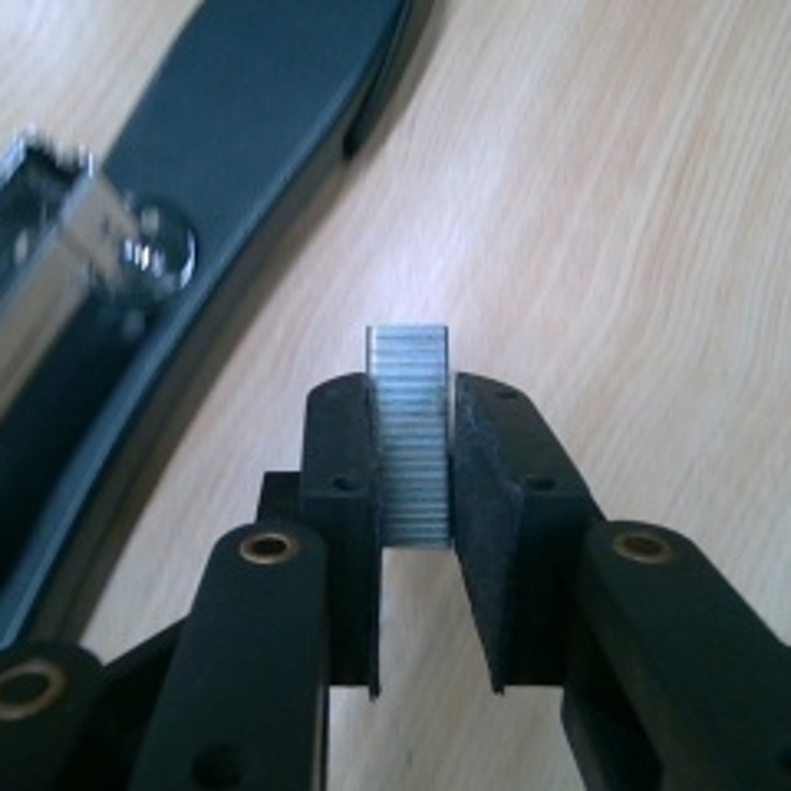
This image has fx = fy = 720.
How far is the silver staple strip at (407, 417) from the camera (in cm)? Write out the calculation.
Real size ≈ 3.6 cm
Endpoints: (406, 327), (410, 544)
Size in the image = √((410 - 406)² + (544 - 327)²) = 217 px
Depth = focal length · real size / size in the image = 720 · 3.6 / 217 = 11.9 cm
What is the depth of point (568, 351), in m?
0.14
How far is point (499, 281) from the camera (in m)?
0.15
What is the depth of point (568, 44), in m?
0.17
